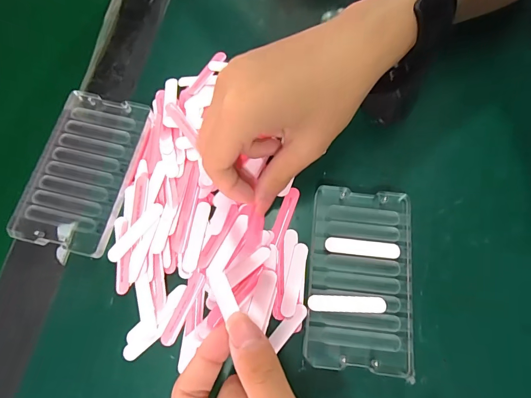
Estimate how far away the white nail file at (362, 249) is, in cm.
24.5
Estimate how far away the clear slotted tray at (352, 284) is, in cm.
24.5
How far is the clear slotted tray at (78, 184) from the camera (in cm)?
27.0
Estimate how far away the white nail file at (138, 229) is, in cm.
25.5
